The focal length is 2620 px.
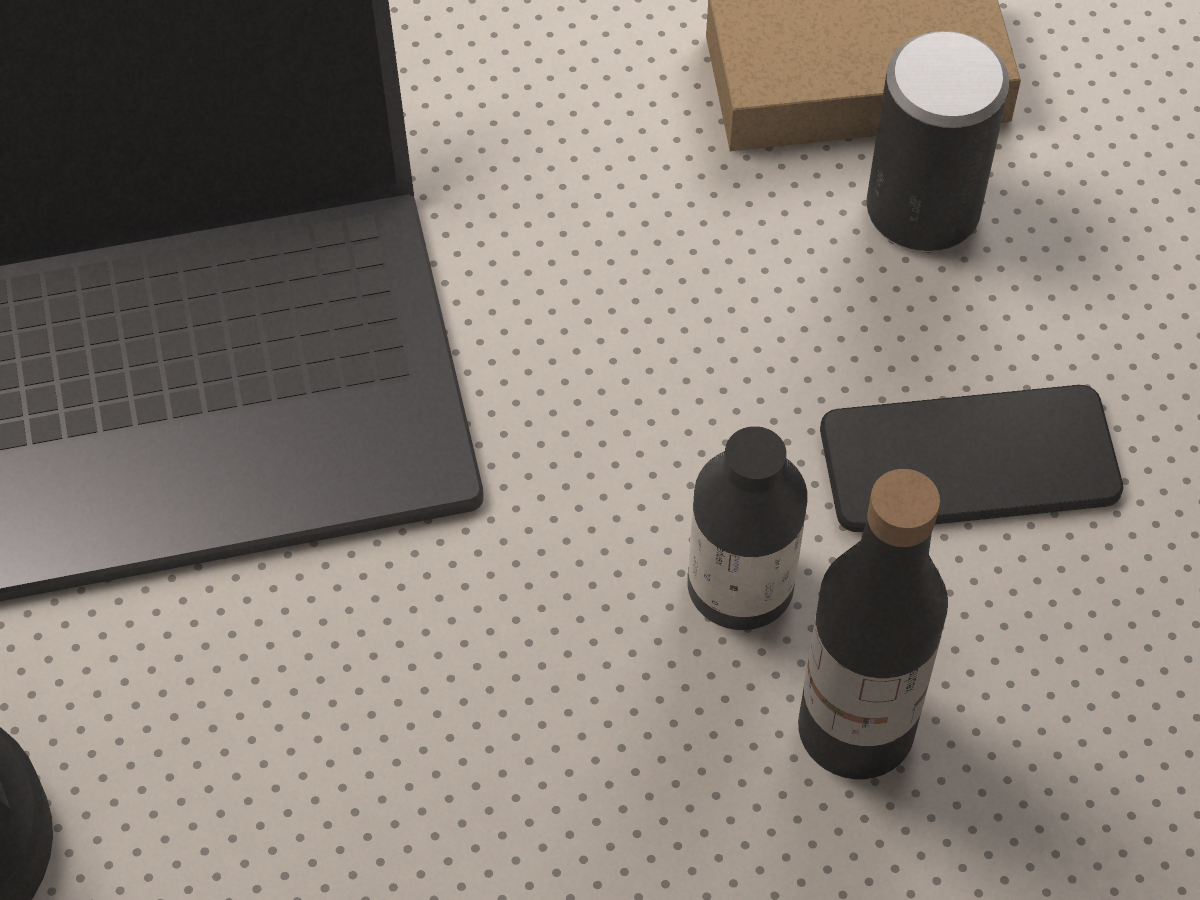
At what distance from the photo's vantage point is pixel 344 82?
144.3 cm

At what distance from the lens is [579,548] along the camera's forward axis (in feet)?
4.572

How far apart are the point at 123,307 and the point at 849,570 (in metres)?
0.478

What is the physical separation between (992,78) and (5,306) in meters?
0.556

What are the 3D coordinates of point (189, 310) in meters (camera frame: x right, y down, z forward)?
(-0.228, -0.078, 1.456)

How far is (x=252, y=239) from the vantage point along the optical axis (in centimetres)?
148.1

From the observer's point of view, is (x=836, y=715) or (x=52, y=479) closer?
(x=836, y=715)

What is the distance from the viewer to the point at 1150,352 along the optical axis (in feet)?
4.795

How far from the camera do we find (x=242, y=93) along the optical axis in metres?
1.434

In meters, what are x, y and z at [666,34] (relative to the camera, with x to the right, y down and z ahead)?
(0.040, -0.250, 1.578)

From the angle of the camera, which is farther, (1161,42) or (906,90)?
(1161,42)

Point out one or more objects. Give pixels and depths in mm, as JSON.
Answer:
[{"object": "bottle", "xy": [876, 635], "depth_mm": 1200}]

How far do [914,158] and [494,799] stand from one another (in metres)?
0.416

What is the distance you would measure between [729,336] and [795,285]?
0.052 meters

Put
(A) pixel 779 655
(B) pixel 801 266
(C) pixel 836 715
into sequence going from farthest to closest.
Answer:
1. (B) pixel 801 266
2. (A) pixel 779 655
3. (C) pixel 836 715

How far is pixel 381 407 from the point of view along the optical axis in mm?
1424

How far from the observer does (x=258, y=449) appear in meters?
1.410

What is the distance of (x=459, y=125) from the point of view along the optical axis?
154.1 centimetres
